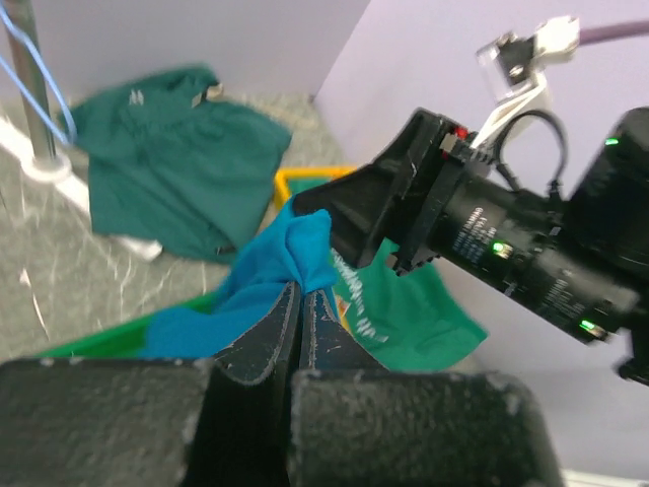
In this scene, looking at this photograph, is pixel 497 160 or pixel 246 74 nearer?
pixel 497 160

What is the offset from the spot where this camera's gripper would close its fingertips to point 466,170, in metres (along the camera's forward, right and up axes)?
(0.075, 0.087, 0.060)

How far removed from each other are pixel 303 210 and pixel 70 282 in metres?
0.375

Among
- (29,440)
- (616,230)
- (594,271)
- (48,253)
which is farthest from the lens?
(48,253)

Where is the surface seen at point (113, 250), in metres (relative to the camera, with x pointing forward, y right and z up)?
(0.534, -0.284, -0.005)

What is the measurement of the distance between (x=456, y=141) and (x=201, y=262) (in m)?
0.454

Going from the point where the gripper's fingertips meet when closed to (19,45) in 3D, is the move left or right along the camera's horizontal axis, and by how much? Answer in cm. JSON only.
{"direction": "left", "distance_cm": 27.8}

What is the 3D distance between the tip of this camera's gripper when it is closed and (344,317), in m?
0.472

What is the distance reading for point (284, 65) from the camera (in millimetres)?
800

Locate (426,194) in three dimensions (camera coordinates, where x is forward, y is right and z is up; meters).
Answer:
(0.237, 0.062, 0.031)

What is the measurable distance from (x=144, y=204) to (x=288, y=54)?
42.7cm

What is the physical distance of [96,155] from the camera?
57.9 centimetres

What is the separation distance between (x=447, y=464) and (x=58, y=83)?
2.495 feet

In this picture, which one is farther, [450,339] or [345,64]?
[345,64]

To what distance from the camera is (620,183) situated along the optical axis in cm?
16.8

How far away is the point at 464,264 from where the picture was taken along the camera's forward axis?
24.1 centimetres

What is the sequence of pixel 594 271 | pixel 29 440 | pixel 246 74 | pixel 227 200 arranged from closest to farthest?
1. pixel 29 440
2. pixel 594 271
3. pixel 227 200
4. pixel 246 74

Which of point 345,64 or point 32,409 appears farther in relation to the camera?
point 345,64

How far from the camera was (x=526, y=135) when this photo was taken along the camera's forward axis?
598 mm

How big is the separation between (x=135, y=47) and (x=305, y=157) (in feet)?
1.138

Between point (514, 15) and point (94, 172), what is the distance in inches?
25.65

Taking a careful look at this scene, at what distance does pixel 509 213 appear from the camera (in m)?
0.224

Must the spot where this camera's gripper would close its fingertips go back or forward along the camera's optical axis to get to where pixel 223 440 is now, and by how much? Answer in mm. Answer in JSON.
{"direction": "back", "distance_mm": 106}

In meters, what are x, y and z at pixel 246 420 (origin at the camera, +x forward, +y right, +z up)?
(0.049, -0.010, -0.022)

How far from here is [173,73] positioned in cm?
68.3

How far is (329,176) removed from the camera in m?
0.719

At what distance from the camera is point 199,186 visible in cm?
61.6
